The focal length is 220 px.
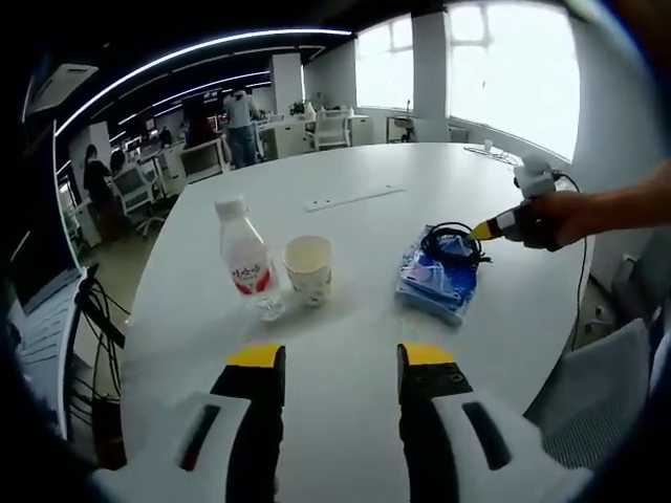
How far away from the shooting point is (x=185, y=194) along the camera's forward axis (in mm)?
734

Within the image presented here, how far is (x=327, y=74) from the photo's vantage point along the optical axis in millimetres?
4445

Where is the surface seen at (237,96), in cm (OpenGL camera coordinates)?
(-123.2, 179.5, -192.8)

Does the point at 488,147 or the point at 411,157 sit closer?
the point at 411,157

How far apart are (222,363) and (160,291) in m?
0.23

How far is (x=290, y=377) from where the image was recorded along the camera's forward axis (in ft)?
0.71

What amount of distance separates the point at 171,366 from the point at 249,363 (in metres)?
0.26

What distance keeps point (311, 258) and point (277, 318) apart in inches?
3.82

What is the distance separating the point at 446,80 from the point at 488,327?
3129 mm

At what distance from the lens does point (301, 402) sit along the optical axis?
0.19 meters

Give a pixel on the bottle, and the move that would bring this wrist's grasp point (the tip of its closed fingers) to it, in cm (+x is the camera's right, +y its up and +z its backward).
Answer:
(243, 265), offset (-10.0, 3.4, -9.1)

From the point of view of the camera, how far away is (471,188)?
64.4 cm

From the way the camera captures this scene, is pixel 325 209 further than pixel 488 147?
No

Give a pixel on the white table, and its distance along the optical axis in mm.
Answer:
(356, 346), 250 mm

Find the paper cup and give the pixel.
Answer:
[307, 269]

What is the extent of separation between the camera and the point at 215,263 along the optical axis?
38.1cm

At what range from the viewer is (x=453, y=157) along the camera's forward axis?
97.8 cm

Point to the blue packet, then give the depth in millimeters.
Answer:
[435,282], 279 millimeters

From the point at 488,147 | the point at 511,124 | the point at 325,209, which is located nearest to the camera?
the point at 325,209

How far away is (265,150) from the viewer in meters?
3.04

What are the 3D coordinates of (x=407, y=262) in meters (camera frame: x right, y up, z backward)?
(0.104, -0.021, -0.341)
